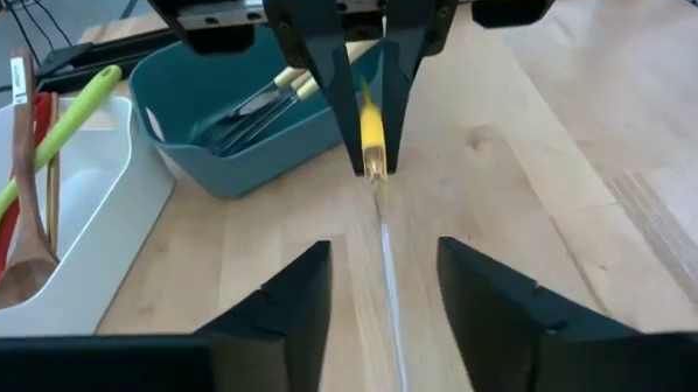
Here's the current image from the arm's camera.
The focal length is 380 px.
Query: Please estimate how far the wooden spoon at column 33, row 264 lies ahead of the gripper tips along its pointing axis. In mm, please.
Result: 123 mm
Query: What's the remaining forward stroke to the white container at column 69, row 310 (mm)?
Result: 98 mm
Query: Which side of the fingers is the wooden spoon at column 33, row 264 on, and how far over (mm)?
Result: 223 mm to the left
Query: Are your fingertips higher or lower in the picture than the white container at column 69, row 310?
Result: higher
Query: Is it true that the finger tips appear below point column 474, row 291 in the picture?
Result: no
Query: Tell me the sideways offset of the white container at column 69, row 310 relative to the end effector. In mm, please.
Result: 186 mm to the left
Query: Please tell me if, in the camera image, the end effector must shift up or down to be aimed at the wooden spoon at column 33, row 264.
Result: down
